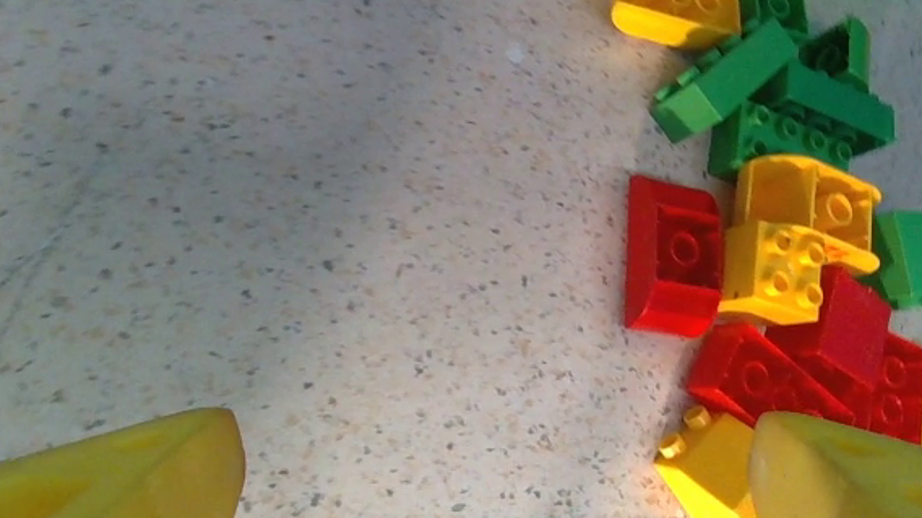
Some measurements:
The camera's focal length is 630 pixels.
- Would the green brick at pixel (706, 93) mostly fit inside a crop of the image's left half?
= no
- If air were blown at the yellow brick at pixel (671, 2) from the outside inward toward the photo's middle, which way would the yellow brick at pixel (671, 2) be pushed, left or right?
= left
